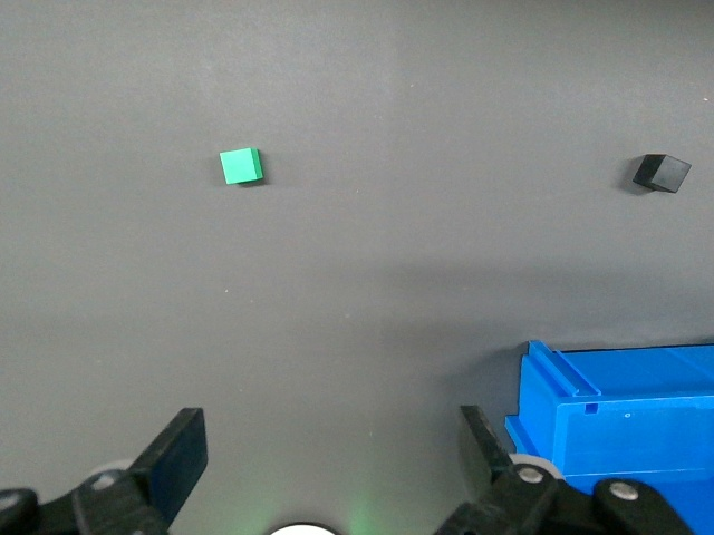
If this camera image were flipped horizontally once, which side of the black cube near (662, 172) would the green cube near (240, 167) be on: left or right?
Right.
To set a sponge in the opposite half of the image from the black cube near (662, 172), should the robot put it in the left or right half?
Left.
